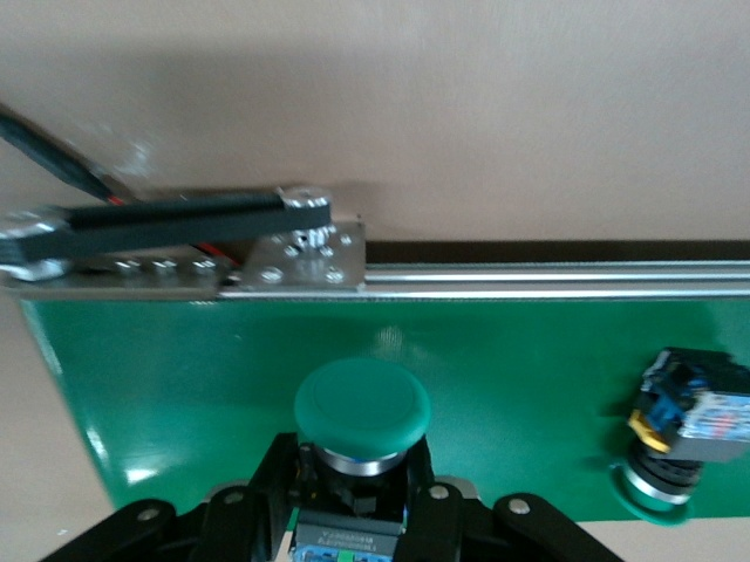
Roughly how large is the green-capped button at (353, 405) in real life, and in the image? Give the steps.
Physical span ≈ 4.0 cm
Opposite edges: (298, 392), (428, 424)
Span in the image = √((428 − 298)² + (424 − 392)²) = 134 px
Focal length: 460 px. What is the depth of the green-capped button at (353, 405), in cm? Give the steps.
Depth = focal length × physical span / span in the image = 460 × 4.0 / 134 = 13.7 cm
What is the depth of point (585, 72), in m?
0.200
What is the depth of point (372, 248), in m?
0.238
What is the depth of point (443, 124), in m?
0.209
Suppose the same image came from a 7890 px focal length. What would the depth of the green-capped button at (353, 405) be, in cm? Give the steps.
Depth = focal length × physical span / span in the image = 7890 × 4.0 / 134 = 235.5 cm
